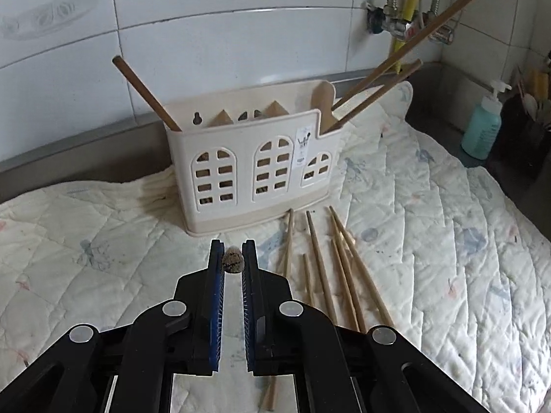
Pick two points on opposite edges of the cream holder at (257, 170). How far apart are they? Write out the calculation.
Actual size ~ 15.3 cm
Edges: (246, 89), (271, 218)
Size in pixels = sqrt((271 - 246)**2 + (218 - 89)**2) = 131 px
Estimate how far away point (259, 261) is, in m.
0.317
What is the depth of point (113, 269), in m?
0.307
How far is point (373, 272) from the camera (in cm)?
29.3
